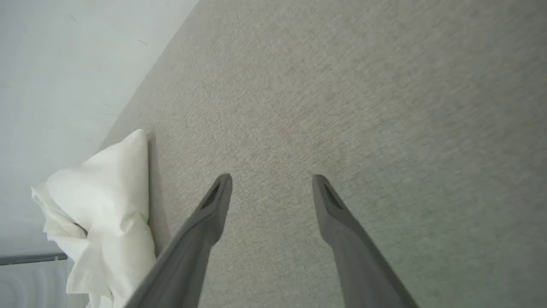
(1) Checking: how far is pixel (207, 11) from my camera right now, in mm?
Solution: 271 mm.
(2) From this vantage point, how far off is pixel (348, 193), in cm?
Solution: 12.2 cm.
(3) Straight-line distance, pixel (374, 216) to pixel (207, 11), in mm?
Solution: 306 mm.
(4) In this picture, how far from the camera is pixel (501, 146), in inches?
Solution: 3.3 in.
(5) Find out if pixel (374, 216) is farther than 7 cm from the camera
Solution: Yes.
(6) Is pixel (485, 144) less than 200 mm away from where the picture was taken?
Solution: Yes.
